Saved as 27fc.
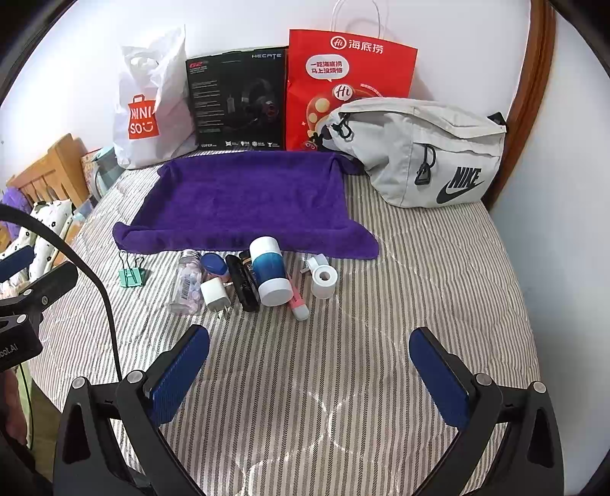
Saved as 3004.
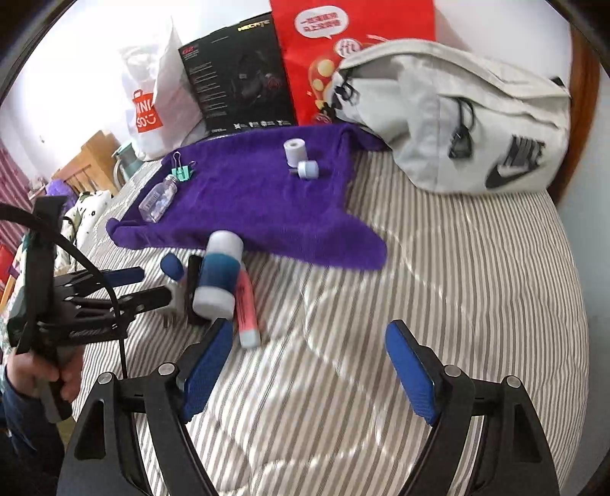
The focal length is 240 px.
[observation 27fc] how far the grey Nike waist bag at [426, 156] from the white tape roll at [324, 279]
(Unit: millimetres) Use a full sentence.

Taking depth into account, the grey Nike waist bag at [426, 156] and the white tape roll at [324, 279] are 242 mm apart.

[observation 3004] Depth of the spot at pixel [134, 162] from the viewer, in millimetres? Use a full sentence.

The camera sees the spot at pixel [134, 162] at a depth of 486 mm.

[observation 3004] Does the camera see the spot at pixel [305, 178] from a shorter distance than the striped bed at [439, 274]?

No.

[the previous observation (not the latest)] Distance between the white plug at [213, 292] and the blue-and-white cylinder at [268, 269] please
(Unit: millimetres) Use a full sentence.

The actual distance between the white plug at [213, 292] and the blue-and-white cylinder at [268, 269] is close to 70 mm.

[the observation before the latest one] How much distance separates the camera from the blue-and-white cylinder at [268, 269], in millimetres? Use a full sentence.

The distance from the camera to the blue-and-white cylinder at [268, 269] is 247 mm.

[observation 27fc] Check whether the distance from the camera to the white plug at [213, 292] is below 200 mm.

No.

